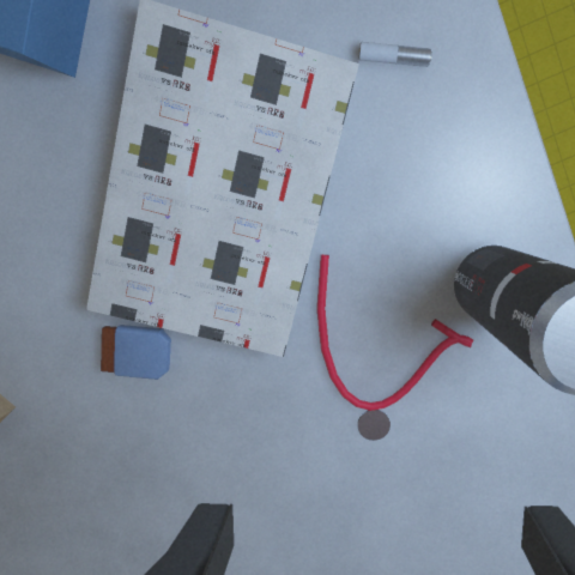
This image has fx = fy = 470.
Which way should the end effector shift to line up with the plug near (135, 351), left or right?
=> left
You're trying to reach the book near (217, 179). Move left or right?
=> left
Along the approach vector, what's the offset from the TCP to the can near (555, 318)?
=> around 7.1 centimeters
